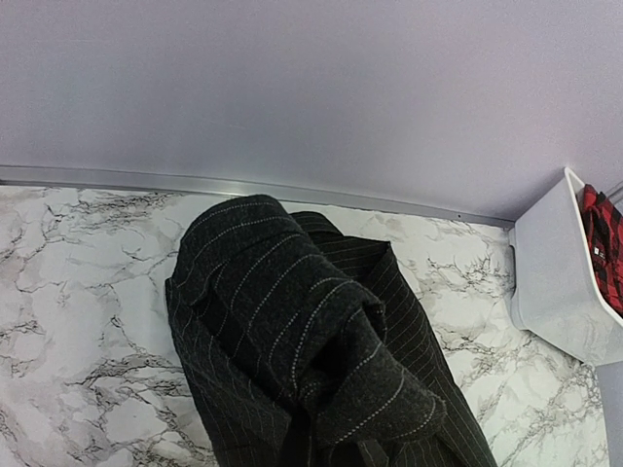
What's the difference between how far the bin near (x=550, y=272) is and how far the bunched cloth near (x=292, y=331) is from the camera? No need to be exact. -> I'd say 12 inches.
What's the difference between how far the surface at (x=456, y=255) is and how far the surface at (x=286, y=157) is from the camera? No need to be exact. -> I'd say 4 inches.
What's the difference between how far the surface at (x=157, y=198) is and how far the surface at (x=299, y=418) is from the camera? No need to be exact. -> I'd say 10 inches.
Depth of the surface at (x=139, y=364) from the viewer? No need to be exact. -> Depth: 10 inches.
